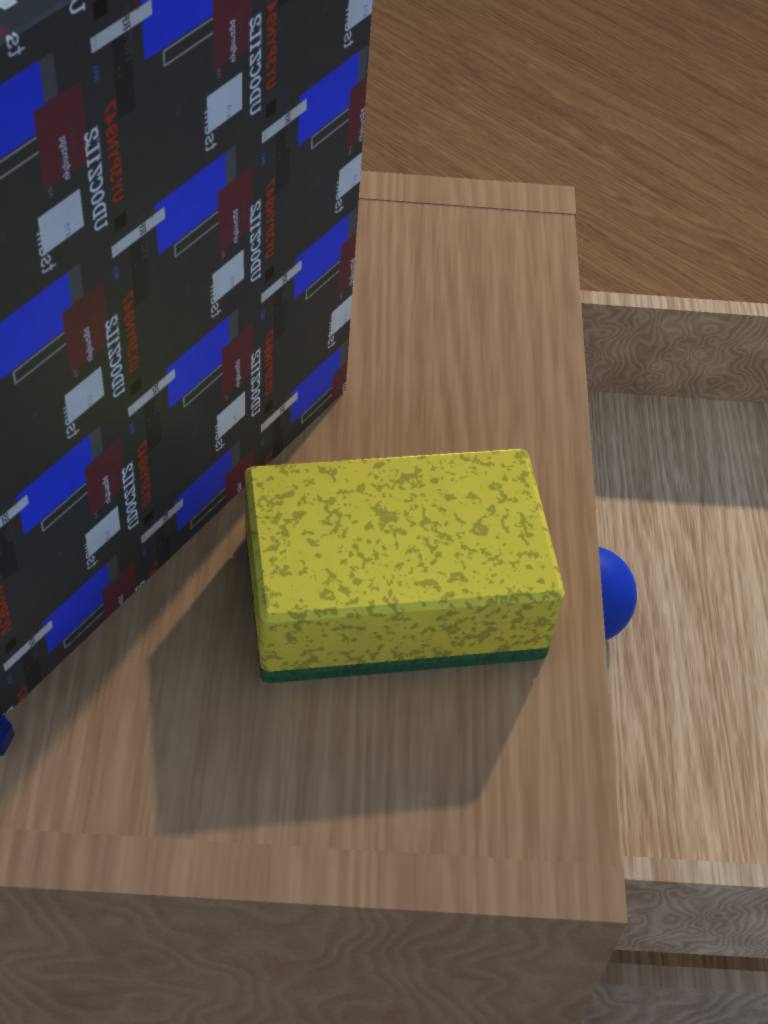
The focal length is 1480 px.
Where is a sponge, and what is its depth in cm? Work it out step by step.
Location: (399, 565)
Edge pixels: (250, 575), (553, 549)
Apparent span = √((553 - 250)² + (575 - 549)²) = 304 px
Real span ≈ 9.6 cm
Distance from the camera = focal length × real span / apparent span = 1480 × 9.6 / 304 = 46.7 cm
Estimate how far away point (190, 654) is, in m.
0.48
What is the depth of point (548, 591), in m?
0.46
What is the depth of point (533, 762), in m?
0.46
